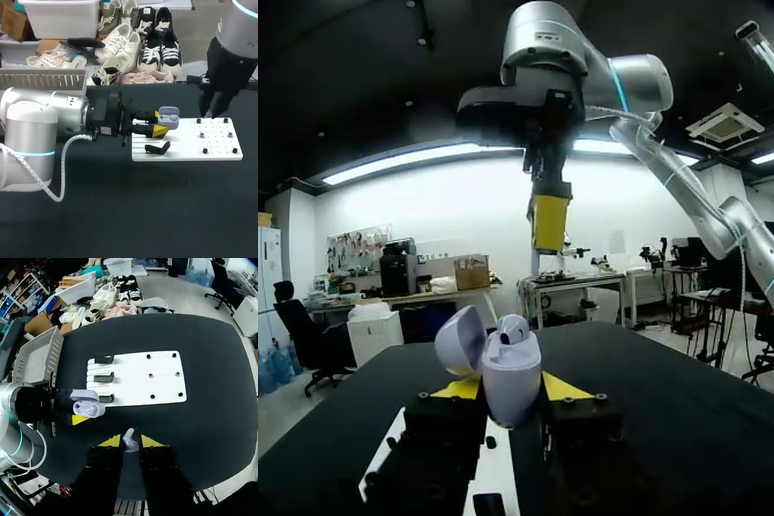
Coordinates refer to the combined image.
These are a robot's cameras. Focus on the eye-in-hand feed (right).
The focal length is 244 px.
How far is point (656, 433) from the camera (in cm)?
20.6
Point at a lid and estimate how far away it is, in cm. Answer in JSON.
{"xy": [455, 340], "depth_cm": 9.5}
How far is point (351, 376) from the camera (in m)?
0.428
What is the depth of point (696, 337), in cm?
216.2
